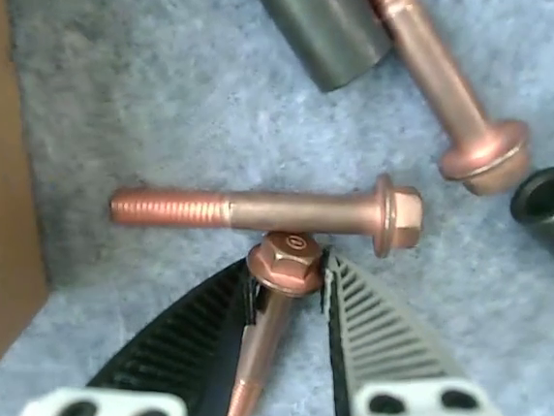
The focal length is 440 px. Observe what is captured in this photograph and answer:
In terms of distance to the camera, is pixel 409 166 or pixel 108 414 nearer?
pixel 108 414

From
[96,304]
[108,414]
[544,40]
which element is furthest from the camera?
[96,304]

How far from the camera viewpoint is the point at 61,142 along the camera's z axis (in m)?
0.108

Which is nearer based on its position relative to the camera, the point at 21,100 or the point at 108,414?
the point at 108,414

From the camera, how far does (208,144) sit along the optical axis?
0.107 metres

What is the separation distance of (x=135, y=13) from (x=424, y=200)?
82 mm

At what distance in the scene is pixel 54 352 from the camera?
0.134 metres

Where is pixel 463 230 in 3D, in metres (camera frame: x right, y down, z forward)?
(0.050, 0.006, 0.116)

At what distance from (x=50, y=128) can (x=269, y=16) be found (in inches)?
2.31

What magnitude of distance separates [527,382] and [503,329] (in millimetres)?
24

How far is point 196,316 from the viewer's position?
0.101m

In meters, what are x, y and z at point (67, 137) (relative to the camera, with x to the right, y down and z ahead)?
(-0.051, -0.017, 0.107)

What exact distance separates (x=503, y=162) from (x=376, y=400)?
60 mm

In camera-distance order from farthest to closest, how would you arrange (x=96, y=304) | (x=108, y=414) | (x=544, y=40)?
(x=96, y=304), (x=544, y=40), (x=108, y=414)

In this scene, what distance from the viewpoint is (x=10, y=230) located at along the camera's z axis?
10.5 cm

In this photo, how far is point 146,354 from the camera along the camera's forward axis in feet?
0.295

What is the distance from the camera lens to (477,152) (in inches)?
3.98

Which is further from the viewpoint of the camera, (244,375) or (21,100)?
(244,375)

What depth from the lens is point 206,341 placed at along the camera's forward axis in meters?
0.095

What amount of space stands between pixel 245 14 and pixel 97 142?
47mm

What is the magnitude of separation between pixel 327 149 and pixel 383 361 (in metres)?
0.050

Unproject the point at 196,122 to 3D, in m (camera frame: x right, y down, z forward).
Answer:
(-0.019, -0.020, 0.105)

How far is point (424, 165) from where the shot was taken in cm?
10.9
